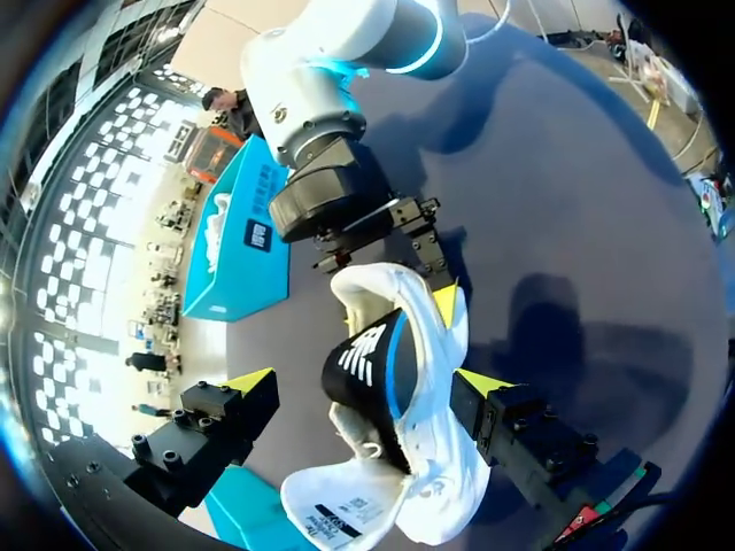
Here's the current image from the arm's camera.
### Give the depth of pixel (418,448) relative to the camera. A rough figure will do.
About 5 inches

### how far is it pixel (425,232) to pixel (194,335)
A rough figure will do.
About 204 inches

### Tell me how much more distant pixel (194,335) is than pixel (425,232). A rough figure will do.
About 146 inches

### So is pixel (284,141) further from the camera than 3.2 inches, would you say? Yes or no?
Yes

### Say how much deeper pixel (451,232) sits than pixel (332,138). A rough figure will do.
About 3 inches

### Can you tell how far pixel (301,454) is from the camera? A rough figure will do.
About 13 inches

